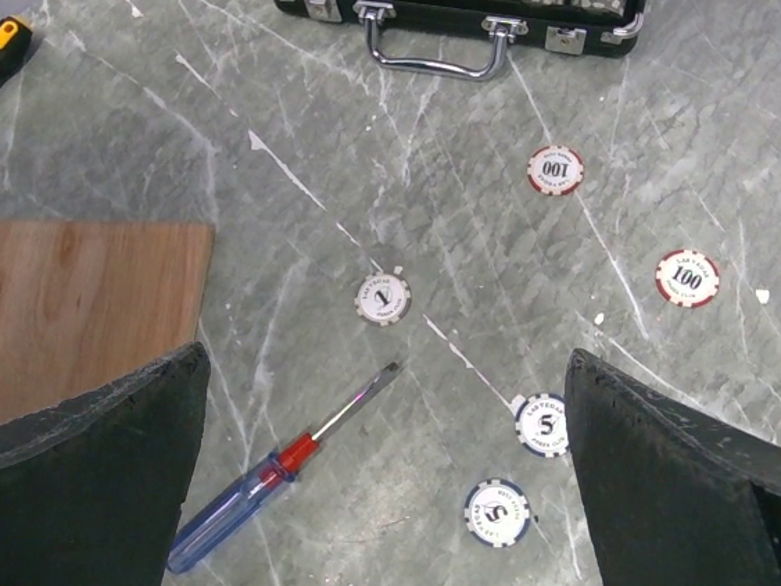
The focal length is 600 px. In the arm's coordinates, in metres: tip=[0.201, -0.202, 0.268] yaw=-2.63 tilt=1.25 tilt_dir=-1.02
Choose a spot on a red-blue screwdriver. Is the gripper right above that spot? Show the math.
Red-blue screwdriver: pixel (237, 501)
Where the gripper would land: (448, 453)
Offset right in the image ≈ -0.134 m
Offset up in the image ≈ -0.031 m
Image right, in the arm's axes = (cos(yaw), sin(yaw)) = (cos(-2.63), sin(-2.63)) = (-0.872, -0.490)
Image up, in the arm's axes = (-sin(yaw), cos(yaw)) = (0.490, -0.872)
Move = offset right · image right + offset up · image up = -0.134 · (-0.872, -0.490) + (-0.031) · (0.490, -0.872) = (0.102, 0.093) m
Goal = tip + move = (0.201, -0.202) + (0.102, 0.093) = (0.303, -0.109) m
Distance to move = √(0.102² + 0.093²) = 0.138 m
Lined up (within 0.02 m)? 0.138 ≥ 0.02, so no
